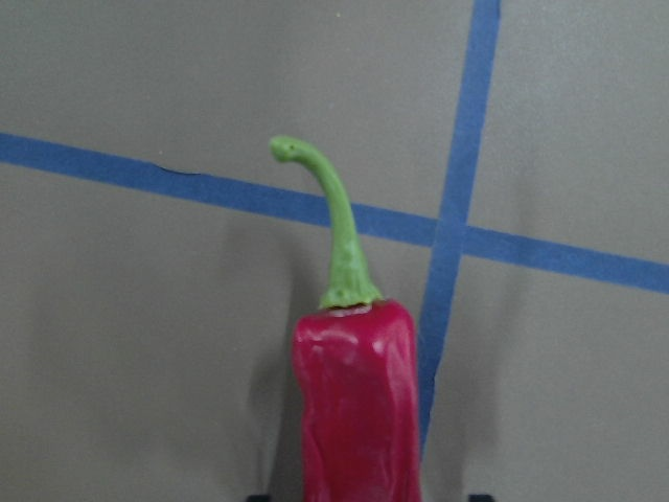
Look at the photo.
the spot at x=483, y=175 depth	16.7 centimeters
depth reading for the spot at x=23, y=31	16.9 centimeters
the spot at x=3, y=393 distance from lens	16.5 centimeters
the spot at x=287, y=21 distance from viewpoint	16.9 centimeters
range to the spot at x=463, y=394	16.4 centimeters
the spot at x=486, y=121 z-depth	16.8 centimeters
